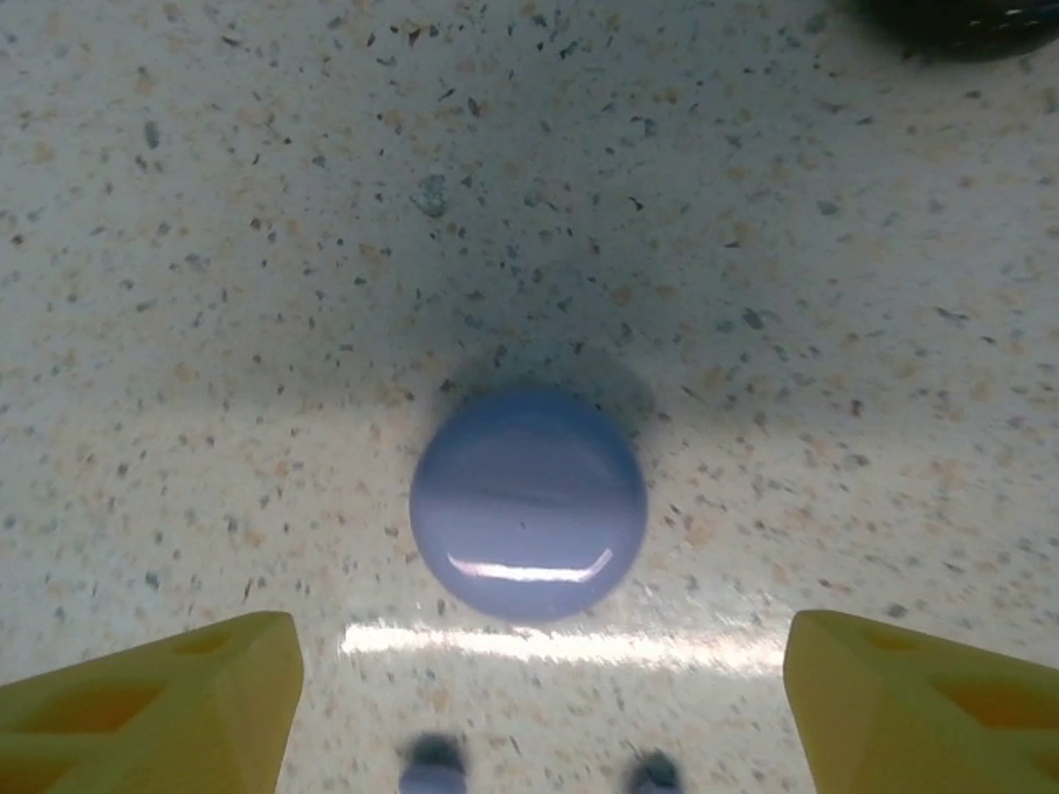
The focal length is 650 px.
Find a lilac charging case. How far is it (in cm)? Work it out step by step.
Position in the image: (527, 505)
Endpoints: (409, 505), (646, 505)
Apparent size = 646 − 409 = 237 px
True size ≈ 4.8 cm
Distance from the camera = focal length × true size ÷ apparent size = 650 × 4.8 ÷ 237 = 13.2 cm
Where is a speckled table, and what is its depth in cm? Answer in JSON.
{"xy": [250, 248], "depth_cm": 14.3}
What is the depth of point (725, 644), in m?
0.15
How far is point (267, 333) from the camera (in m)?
0.15
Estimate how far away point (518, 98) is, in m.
0.13
